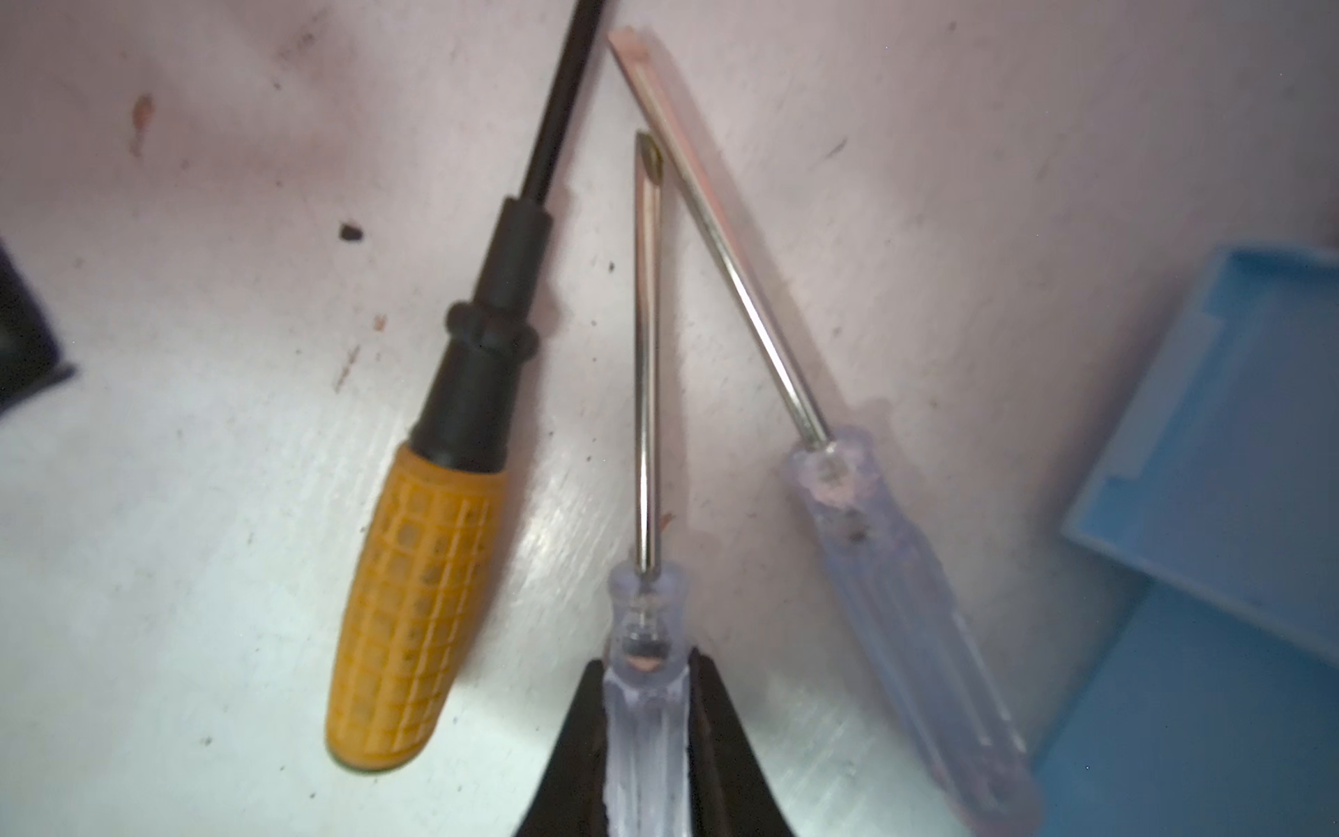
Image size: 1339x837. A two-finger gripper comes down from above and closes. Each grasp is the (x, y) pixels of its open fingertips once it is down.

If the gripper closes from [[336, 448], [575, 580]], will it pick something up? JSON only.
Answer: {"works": true}

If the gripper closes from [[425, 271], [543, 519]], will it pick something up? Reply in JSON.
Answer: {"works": false, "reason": "slips"}

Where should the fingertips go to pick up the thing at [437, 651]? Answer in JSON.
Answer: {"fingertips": [[360, 436], [569, 514]]}

